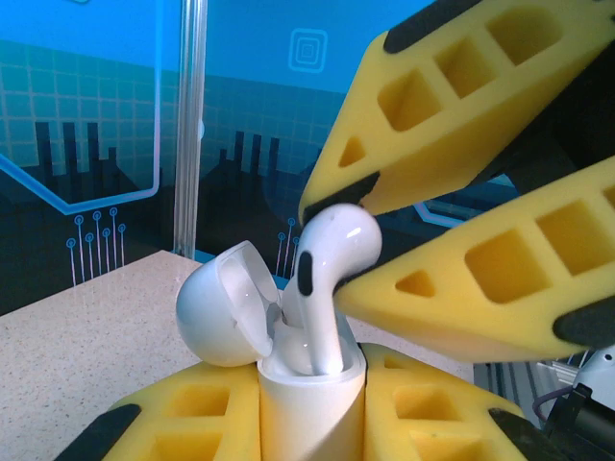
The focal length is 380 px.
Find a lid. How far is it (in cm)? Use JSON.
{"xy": [225, 298], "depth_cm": 7.0}
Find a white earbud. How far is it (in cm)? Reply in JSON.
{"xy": [340, 244], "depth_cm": 6.7}
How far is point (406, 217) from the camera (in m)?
0.719
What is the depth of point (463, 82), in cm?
7.4
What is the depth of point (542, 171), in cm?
10.9
